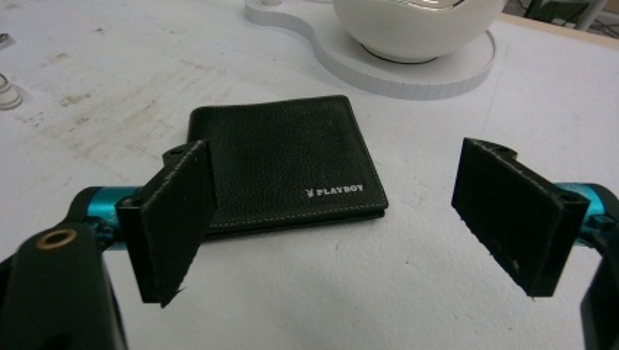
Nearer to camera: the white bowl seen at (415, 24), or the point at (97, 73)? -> white bowl seen at (415, 24)
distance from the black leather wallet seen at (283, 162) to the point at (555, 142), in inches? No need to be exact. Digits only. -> 8
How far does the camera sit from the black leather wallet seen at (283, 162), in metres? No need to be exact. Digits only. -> 0.19
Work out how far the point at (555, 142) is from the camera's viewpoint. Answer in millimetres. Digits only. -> 226
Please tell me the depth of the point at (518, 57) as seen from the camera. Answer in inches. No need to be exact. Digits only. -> 12
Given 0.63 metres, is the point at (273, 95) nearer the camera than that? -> yes
